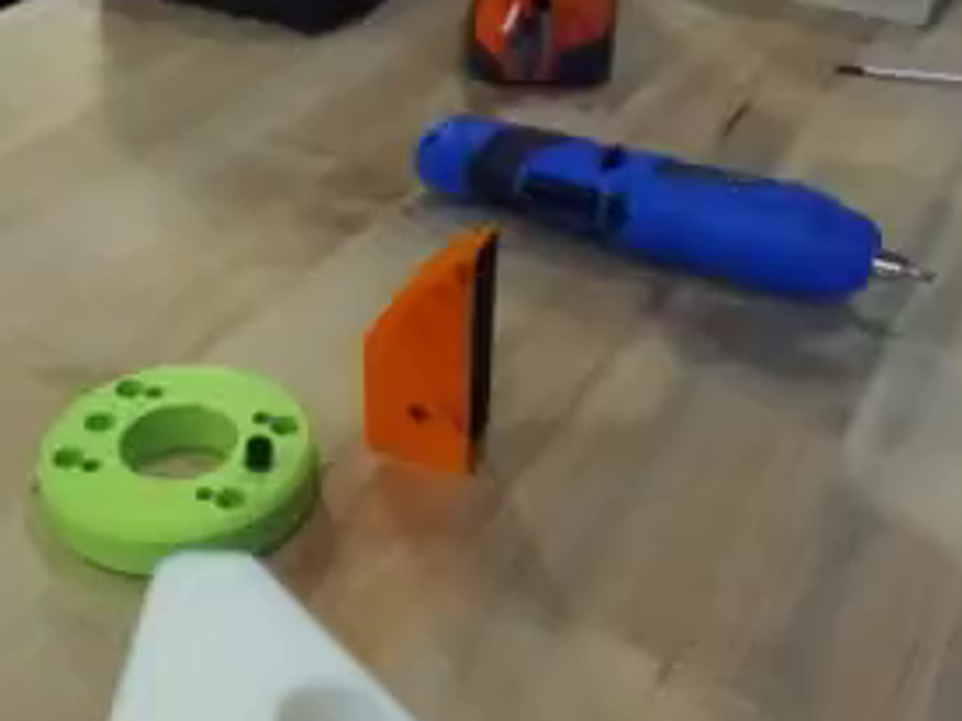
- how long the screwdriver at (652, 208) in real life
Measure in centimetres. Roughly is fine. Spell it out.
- twenty-two centimetres
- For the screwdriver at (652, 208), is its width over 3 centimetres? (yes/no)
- yes
